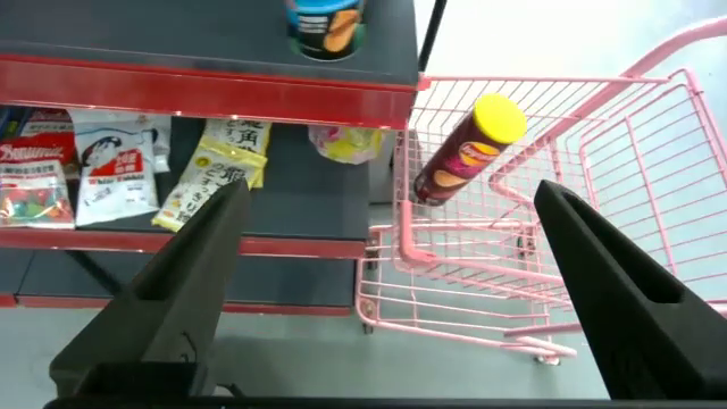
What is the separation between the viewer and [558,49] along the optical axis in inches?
66.70

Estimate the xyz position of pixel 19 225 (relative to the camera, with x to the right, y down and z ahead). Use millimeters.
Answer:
(-562, 30, 626)

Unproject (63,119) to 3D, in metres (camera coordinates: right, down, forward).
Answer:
(-0.539, -0.159, 0.684)

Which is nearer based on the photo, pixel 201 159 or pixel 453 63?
pixel 201 159

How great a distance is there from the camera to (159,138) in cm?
68.3

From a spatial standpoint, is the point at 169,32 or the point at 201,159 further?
the point at 201,159

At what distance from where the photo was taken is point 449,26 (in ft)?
5.578

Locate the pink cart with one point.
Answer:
(545, 261)

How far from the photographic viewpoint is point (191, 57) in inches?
11.09

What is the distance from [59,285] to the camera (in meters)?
0.963

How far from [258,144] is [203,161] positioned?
0.101 m

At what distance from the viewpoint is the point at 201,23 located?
30.0 cm

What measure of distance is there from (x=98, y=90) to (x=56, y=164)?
0.452 m

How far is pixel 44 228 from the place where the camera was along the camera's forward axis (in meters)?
0.631

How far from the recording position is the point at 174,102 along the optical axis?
0.299 meters

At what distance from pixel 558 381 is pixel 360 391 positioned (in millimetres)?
585

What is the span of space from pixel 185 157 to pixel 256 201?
0.161 metres

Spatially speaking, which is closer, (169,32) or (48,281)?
(169,32)
